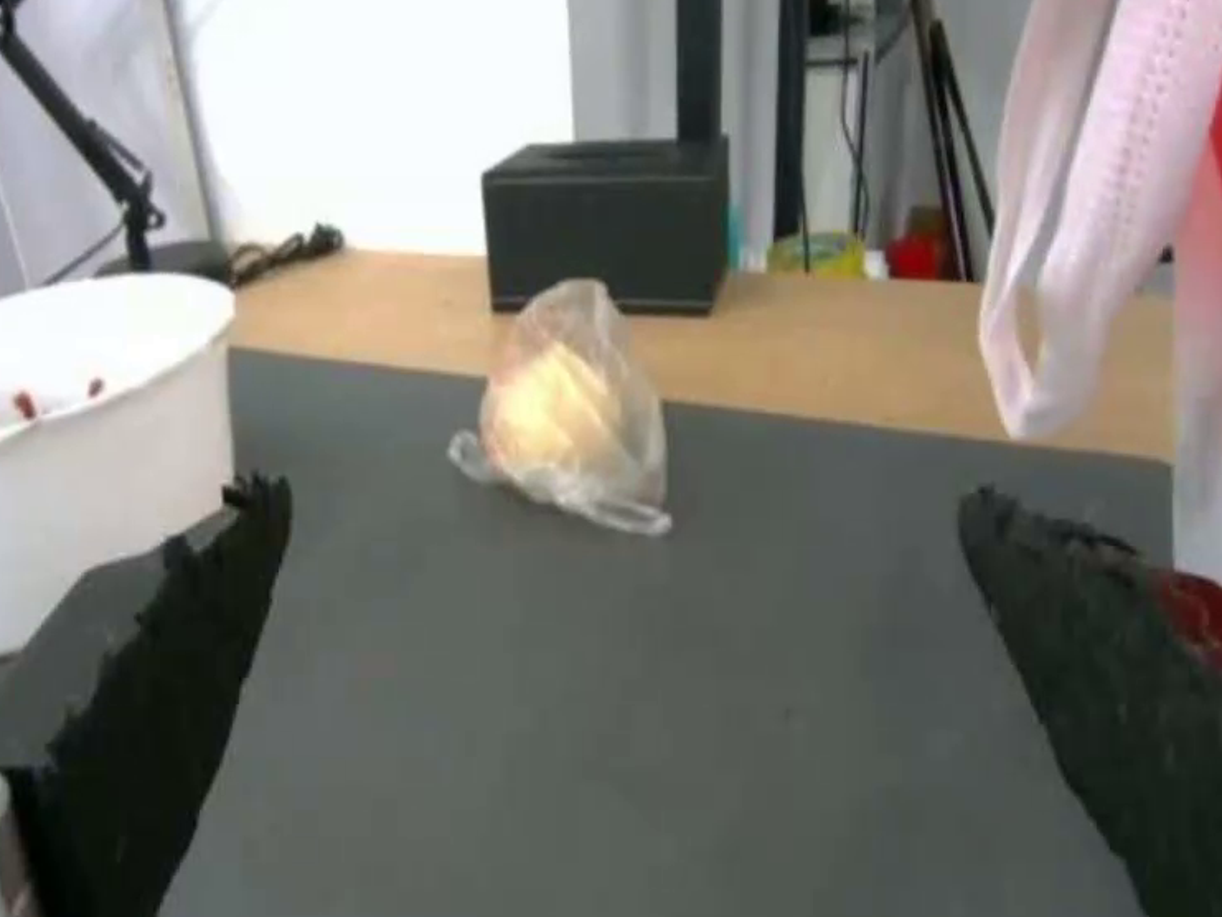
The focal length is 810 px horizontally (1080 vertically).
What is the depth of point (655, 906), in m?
0.270
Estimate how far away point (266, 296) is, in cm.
86.3
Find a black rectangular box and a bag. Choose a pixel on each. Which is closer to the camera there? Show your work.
Black rectangular box: pixel (630, 211), depth ≈ 67.7 cm
Bag: pixel (569, 413), depth ≈ 44.4 cm
Depths: 44.4 < 67.7
Closer to the camera: bag
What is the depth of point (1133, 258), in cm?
15.9
